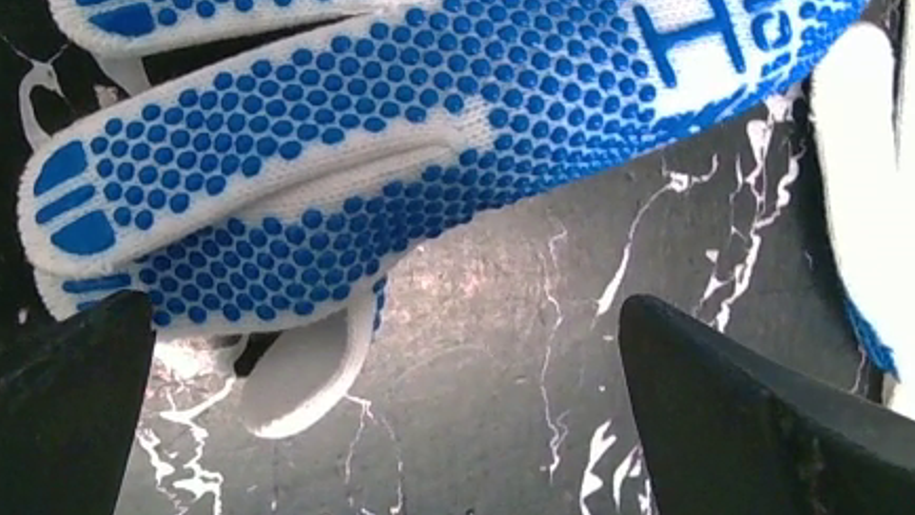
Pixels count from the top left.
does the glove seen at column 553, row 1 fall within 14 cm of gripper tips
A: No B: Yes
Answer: B
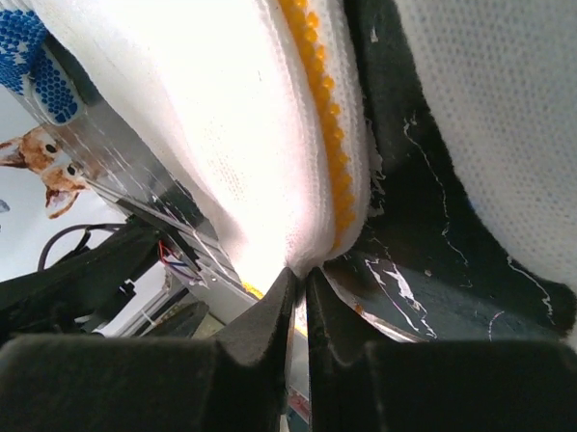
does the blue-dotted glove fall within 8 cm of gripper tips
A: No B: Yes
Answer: A
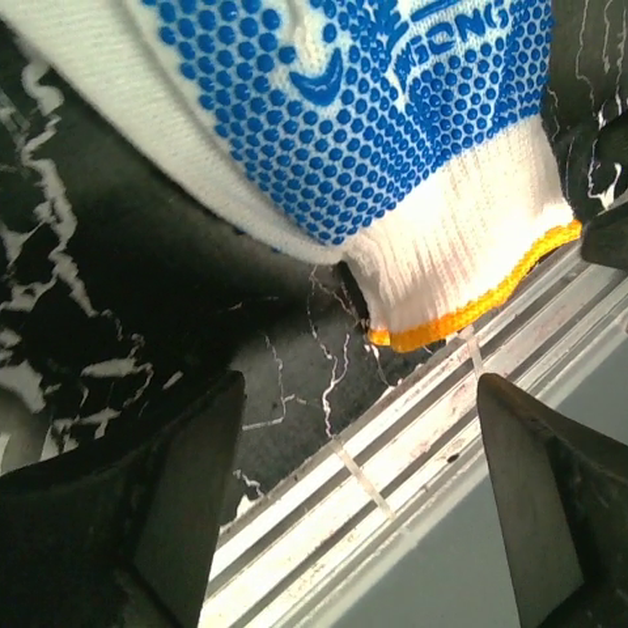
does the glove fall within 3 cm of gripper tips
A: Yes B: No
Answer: B
